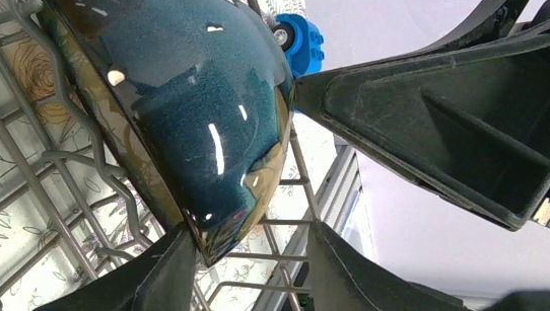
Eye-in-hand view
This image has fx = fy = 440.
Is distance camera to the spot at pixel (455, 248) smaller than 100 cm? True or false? True.
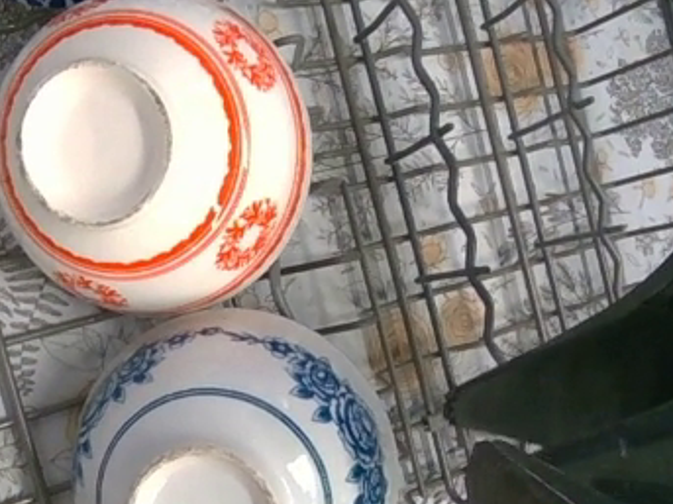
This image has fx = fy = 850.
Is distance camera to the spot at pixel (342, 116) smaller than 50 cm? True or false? True.
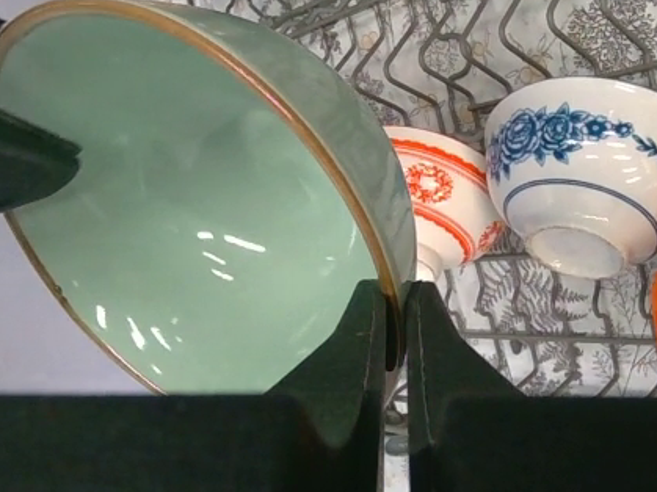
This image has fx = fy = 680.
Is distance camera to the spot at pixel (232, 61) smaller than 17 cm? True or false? True.
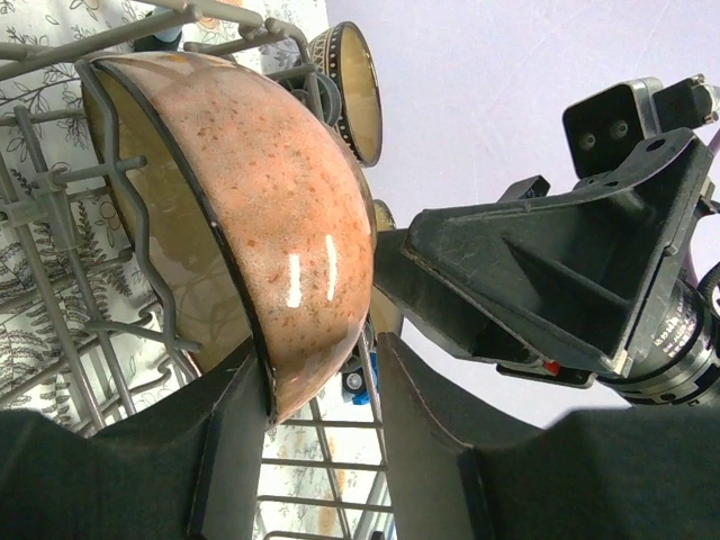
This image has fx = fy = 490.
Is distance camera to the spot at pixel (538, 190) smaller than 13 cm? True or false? False.
